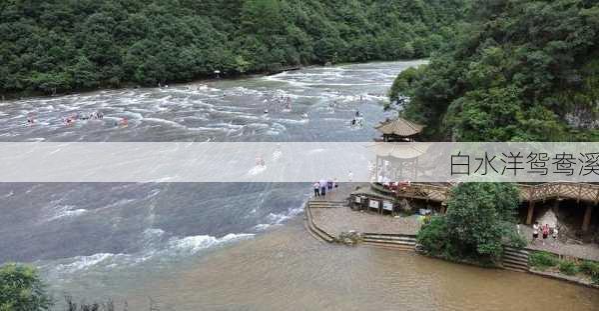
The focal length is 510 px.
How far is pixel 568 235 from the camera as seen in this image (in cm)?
2323

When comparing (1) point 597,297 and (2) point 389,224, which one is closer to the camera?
(1) point 597,297

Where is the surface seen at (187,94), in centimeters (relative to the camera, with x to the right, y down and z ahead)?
(-1493, -810, 6775)

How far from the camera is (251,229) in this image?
26.9m

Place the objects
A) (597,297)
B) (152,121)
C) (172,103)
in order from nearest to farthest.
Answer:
(597,297) < (152,121) < (172,103)

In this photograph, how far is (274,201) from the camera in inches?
1216

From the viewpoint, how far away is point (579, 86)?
2842 cm

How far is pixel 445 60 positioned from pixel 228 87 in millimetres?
41080

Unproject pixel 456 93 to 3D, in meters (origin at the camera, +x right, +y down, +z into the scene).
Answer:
(10.76, -4.24, 34.88)

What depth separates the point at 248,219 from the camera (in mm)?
28281

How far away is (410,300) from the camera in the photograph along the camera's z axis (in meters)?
19.4

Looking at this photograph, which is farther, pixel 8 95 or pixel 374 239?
pixel 8 95

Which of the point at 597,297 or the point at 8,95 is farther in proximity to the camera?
the point at 8,95

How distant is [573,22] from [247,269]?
22.7 metres

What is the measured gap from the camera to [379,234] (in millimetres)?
24484

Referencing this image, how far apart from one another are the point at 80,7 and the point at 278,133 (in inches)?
1958

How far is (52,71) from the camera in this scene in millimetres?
70812

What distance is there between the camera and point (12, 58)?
70750 mm

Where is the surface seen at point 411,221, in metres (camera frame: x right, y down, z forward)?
(5.65, 3.32, 25.66)

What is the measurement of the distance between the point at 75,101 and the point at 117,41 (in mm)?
17677

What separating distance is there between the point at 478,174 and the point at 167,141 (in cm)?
2855

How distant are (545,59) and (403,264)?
50.0 feet

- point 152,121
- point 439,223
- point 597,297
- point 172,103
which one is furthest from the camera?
point 172,103
